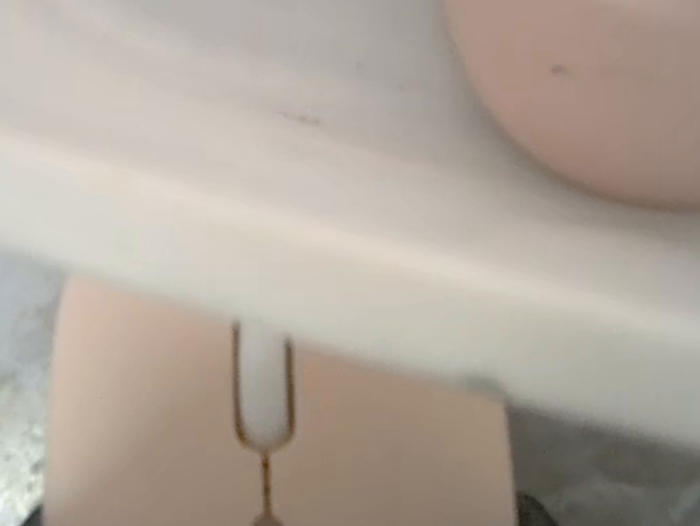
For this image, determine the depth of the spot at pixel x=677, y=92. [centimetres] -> I'd say 7.5 cm.
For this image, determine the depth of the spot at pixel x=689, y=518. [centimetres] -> I'd say 10.8 cm.
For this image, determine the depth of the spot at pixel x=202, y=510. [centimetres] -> I'd say 8.0 cm.
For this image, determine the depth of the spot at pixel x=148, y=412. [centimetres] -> I'd say 8.1 cm.
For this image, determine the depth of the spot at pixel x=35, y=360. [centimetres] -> I'd say 10.2 cm.
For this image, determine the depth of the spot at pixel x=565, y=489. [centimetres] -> I'd say 10.7 cm.
